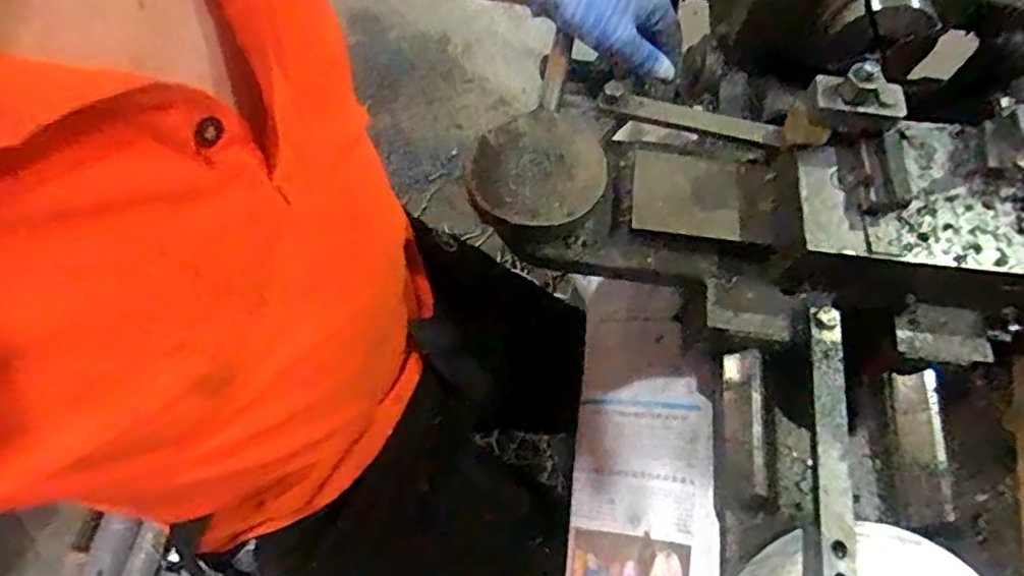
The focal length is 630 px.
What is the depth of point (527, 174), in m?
0.442
